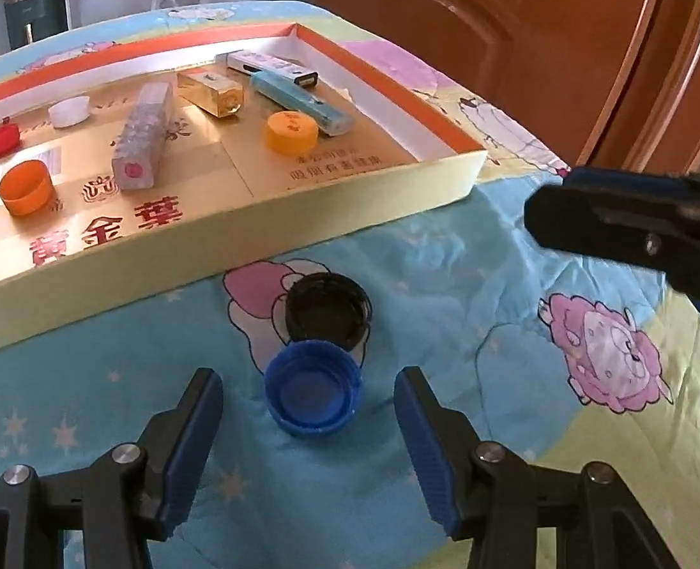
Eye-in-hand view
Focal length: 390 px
[request] how far away is the surface at (589,198) from the camera in this shot
Measure in centimeters. Digits only.
[reply] 8.7
[request] I need the actual distance from the surface at (615,134) to the surface at (626,117), not the on-screen one. Measure in centimeters. Digits only.
[reply] 3.4
[request] distance camera the surface at (95,192)
Measure in centimeters. Digits only.
[reply] 16.0
